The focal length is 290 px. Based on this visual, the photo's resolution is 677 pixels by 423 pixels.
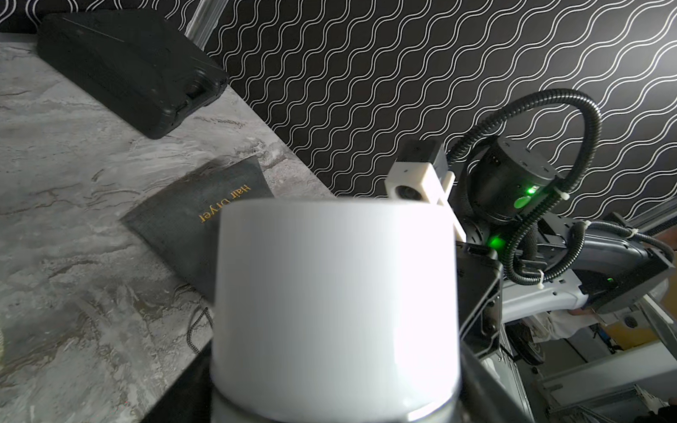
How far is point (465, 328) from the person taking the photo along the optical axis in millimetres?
208

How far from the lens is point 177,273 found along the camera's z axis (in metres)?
0.358

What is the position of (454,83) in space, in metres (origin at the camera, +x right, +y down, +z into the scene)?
(0.255, -0.265, 0.608)

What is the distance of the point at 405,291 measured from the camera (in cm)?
6.6

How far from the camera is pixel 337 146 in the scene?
0.750 metres

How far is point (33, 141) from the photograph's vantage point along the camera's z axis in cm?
32.8

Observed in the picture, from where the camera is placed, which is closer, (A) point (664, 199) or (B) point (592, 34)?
(B) point (592, 34)

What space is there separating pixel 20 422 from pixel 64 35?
1.367ft

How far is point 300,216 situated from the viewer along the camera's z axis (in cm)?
6.3

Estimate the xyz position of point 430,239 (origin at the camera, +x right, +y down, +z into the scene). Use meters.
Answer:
(0.023, 0.006, 0.071)

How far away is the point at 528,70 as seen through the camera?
560mm

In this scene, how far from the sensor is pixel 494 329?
214 mm

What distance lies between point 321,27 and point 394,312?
71.3cm

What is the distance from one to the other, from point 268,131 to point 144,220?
1.334ft

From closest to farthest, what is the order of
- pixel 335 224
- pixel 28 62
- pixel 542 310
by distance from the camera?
pixel 335 224
pixel 542 310
pixel 28 62

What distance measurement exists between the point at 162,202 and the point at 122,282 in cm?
10.2

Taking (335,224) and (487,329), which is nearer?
(335,224)

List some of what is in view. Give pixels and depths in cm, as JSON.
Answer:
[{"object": "black hard case", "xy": [127, 71], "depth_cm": 39.8}, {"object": "grey pouch", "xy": [210, 211], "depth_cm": 39.9}]
